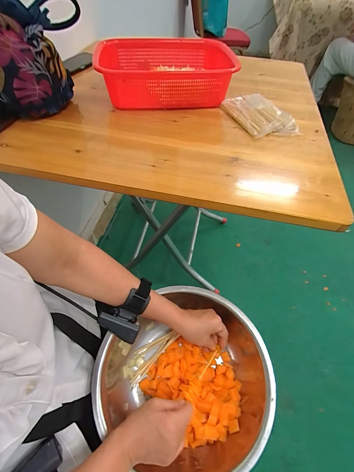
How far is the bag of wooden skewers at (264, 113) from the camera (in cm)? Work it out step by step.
Edge pixels: (221, 102), (298, 132)
Actual span ≈ 18.9 cm
Span in the image = √((298 − 221)² + (132 − 102)²) = 83 px
Focal length ≈ 220 px
Distance from the camera = focal length × actual span ÷ span in the image = 220 × 18.9 ÷ 83 = 50.1 cm
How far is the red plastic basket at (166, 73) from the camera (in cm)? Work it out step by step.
Edge pixels: (93, 67), (240, 67)
Actual span ≈ 37.5 cm
Span in the image = 240 − 93 = 147 px
Distance from the camera = focal length × actual span ÷ span in the image = 220 × 37.5 ÷ 147 = 56.1 cm
